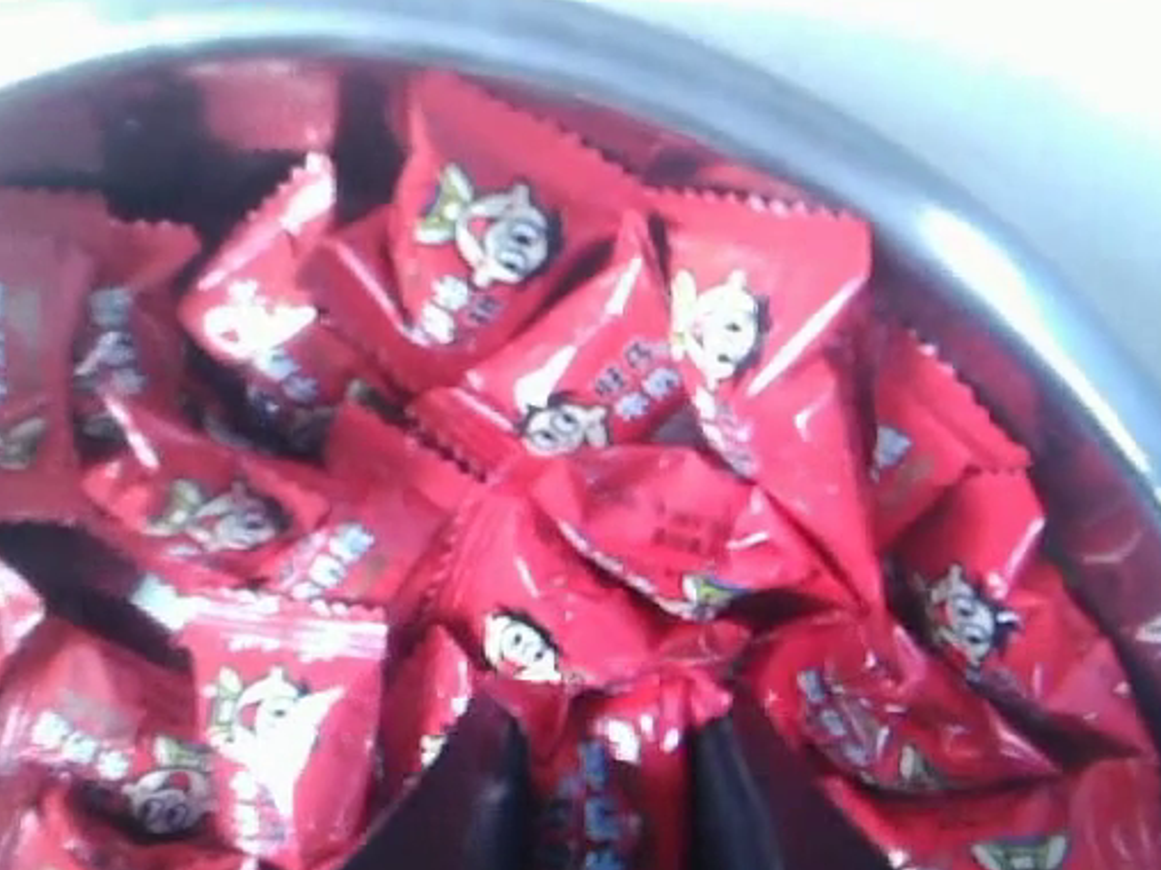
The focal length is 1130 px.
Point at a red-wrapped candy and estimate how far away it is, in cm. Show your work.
Pixel: (660, 516)
Opposite edges: (653, 601), (733, 476)
Size in the image = sqrt((733 - 653)^2 + (601 - 476)^2) = 148 px
True size ≈ 1.7 cm
Distance from the camera = focal length * true size / size in the image = 1130 * 1.7 / 148 = 13.0 cm
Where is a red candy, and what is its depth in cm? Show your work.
Pixel: (843, 681)
Opposite edges: (780, 628), (966, 788)
Size in the image = sqrt((966 - 780)^2 + (788 - 628)^2) = 245 px
True size ≈ 3.0 cm
Distance from the camera = focal length * true size / size in the image = 1130 * 3.0 / 245 = 13.8 cm
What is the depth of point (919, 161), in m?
0.110
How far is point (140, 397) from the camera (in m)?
0.136
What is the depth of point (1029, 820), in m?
0.135
